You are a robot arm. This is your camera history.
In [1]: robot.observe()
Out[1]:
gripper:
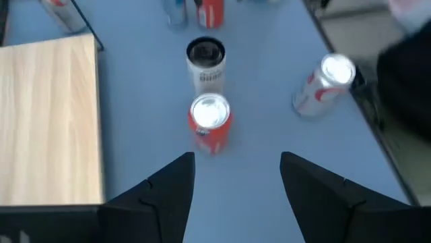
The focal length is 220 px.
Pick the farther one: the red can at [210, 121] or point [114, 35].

point [114, 35]

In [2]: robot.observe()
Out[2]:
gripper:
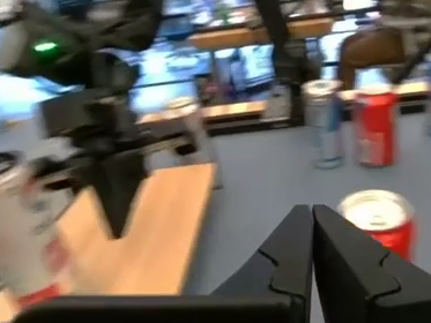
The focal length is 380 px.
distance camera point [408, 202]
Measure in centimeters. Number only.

47.2

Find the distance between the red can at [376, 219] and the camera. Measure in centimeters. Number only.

27.5

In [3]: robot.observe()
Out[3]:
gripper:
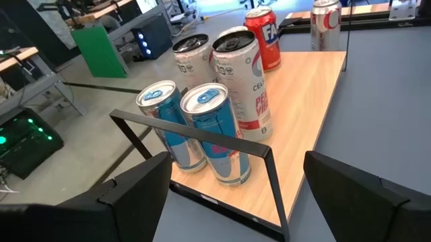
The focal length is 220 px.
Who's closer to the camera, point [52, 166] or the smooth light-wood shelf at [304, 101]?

smooth light-wood shelf at [304, 101]

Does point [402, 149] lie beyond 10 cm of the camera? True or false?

True

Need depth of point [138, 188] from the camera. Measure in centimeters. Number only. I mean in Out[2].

41.0

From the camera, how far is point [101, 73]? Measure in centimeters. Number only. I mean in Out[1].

46.2

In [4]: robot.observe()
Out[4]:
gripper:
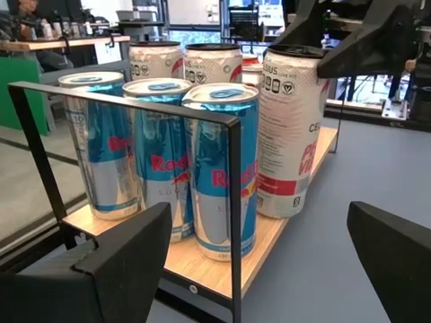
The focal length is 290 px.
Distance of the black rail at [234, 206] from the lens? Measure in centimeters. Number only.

16.8

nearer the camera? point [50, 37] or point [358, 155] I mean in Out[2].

point [50, 37]

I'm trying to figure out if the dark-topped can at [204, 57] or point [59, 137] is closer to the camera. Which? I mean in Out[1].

dark-topped can at [204, 57]

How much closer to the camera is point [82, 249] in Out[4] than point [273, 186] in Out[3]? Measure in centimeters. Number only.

10.9

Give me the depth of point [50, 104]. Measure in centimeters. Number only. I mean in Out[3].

320.6

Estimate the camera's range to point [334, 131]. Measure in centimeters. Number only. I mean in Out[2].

55.9

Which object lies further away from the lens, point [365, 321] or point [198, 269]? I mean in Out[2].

point [198, 269]

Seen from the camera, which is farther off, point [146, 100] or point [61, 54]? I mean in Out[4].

point [61, 54]

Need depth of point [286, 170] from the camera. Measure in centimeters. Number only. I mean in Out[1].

9.9

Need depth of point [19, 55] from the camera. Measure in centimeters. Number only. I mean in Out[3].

235.8

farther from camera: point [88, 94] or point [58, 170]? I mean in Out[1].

point [88, 94]

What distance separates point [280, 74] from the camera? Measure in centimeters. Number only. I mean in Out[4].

22.7

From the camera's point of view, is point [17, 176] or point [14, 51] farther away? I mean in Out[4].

point [14, 51]

